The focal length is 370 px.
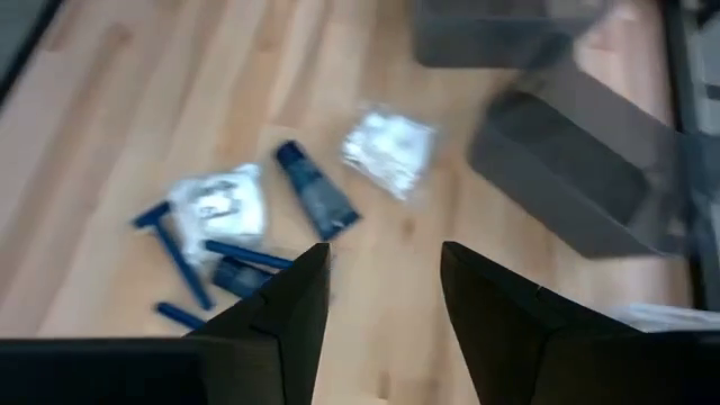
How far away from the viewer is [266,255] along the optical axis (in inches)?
13.30

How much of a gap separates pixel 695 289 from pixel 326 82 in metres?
0.427

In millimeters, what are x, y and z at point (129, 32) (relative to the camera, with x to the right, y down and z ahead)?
(-269, -199, 427)

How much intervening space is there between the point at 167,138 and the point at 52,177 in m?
0.117

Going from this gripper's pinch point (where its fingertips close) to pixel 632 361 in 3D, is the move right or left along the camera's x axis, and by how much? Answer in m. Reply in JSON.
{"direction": "right", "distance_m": 0.022}

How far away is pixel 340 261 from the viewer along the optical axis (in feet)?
1.146

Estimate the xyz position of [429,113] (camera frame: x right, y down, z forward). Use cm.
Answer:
(7.9, -9.7, 40.6)

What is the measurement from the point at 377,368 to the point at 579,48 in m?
0.435

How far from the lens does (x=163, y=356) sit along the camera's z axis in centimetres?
3.5

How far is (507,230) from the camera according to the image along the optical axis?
0.365m

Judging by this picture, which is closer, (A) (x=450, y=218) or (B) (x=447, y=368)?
(B) (x=447, y=368)

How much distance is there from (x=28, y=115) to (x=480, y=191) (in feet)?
1.592

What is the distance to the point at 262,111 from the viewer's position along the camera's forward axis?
399mm

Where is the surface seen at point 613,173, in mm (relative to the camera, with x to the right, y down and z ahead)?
(273, -29, 388)

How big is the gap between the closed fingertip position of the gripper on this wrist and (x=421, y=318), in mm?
247

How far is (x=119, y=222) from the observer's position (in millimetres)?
354

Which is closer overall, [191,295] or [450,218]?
[191,295]

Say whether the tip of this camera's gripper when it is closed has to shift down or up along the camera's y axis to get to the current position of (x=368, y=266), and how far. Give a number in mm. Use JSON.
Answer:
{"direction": "down", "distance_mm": 43}

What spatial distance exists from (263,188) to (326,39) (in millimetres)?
198

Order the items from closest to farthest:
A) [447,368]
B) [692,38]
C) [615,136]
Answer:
[447,368] → [615,136] → [692,38]

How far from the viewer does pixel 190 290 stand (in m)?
0.334

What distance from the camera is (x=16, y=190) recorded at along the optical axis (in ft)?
1.180

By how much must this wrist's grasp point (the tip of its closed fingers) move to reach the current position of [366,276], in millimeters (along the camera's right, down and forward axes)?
(-3, 52, 237)

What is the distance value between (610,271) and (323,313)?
36.7 cm

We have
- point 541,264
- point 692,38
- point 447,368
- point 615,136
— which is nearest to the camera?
point 447,368

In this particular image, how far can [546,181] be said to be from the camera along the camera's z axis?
0.308m

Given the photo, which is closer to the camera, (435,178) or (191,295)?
(191,295)
